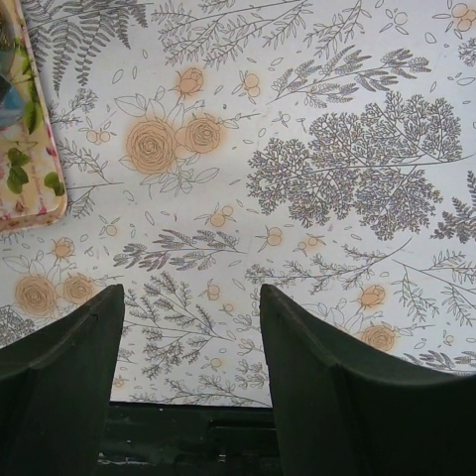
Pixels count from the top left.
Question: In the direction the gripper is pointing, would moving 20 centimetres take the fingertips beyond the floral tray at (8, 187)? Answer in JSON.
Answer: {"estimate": true}

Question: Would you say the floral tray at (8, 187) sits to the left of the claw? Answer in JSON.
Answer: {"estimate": true}

